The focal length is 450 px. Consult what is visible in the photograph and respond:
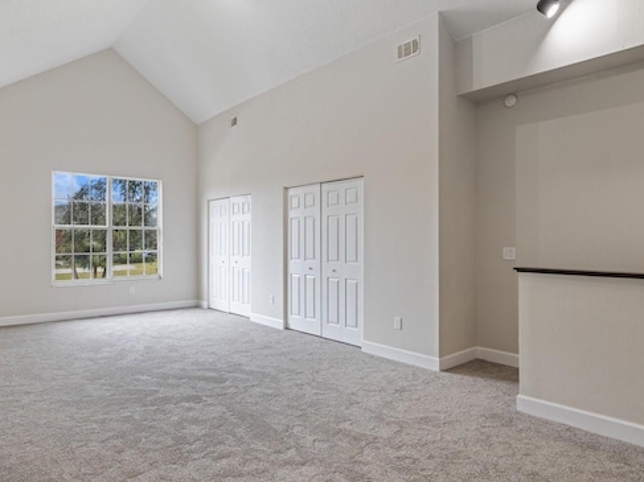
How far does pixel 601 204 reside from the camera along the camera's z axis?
411 centimetres

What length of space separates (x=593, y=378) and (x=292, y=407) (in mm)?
2049

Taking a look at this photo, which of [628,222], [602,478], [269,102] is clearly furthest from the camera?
[269,102]

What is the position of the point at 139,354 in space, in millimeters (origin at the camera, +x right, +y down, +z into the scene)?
(-2009, 1250, 4842)

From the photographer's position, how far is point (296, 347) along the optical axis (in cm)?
522

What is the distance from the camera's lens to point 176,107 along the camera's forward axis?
8165mm

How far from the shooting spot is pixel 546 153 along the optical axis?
446cm

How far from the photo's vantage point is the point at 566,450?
9.06ft

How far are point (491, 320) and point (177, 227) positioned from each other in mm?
5622

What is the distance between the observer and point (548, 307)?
328 cm

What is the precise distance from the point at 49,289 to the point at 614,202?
23.9 feet

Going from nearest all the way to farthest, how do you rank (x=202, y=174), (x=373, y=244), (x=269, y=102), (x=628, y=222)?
(x=628, y=222) < (x=373, y=244) < (x=269, y=102) < (x=202, y=174)

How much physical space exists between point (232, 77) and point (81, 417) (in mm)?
5168

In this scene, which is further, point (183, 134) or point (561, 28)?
point (183, 134)

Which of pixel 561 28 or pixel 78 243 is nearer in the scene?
pixel 561 28

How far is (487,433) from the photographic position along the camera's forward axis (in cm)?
299

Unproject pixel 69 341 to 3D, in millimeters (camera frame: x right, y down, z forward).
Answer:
(-3134, 1246, 5418)

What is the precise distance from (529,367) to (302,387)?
5.79 feet

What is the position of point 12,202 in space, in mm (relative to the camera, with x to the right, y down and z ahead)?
(-4572, -565, 6467)

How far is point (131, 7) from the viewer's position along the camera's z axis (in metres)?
5.88

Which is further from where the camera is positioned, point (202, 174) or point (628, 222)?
point (202, 174)

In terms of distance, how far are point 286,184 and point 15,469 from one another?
453 cm

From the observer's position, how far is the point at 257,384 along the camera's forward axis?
3.87 meters
